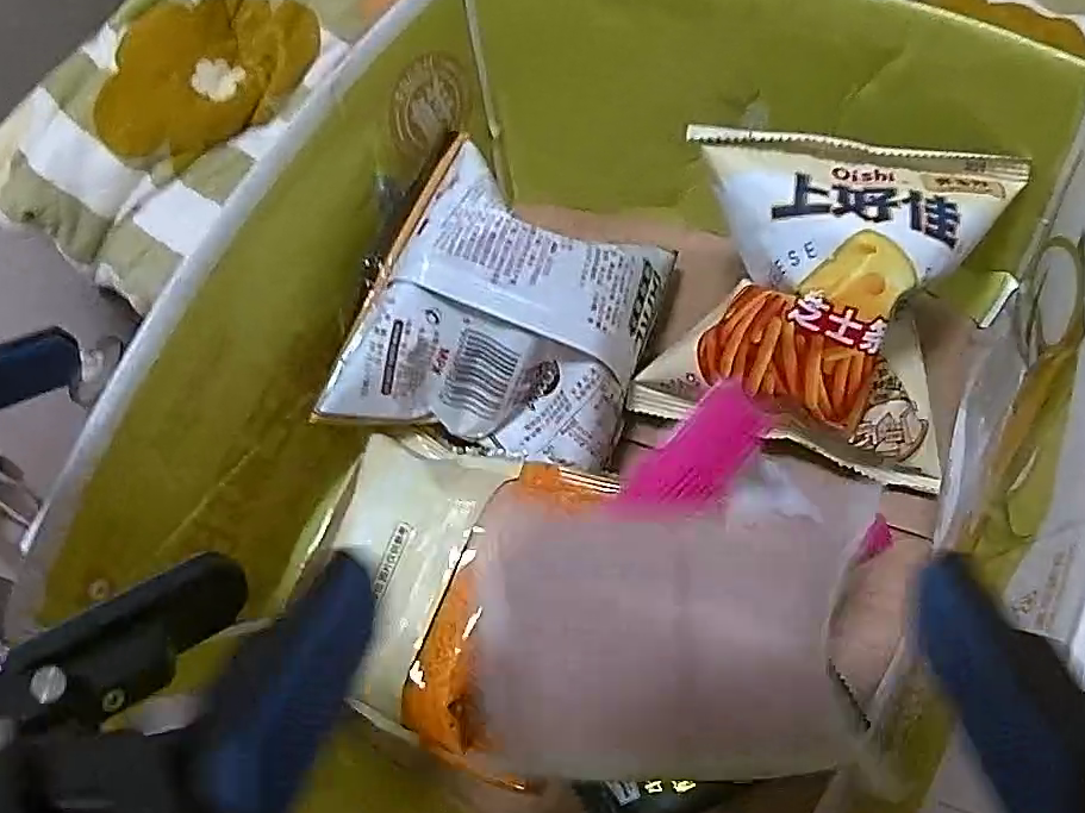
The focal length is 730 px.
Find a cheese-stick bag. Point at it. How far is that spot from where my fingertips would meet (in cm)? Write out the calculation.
Where the fingertips would meet: at (647, 562), depth ≈ 12.9 cm
Cheese-stick bag: at (840, 231), depth ≈ 20.8 cm
Forward = object depth - fingertip depth = 20.8 - 12.9 = 7.9 cm
Right of the fingertips ≈ 5.8 cm
Down from the fingertips ≈ -7.5 cm
Distance = sqrt(forward^2 + right^2 + down^2) = sqrt(7.9^2 + 5.8^2 + (-7.5)^2) = 12.3 cm
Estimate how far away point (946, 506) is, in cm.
23.8
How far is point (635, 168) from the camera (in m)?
0.304
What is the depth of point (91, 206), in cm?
63.6
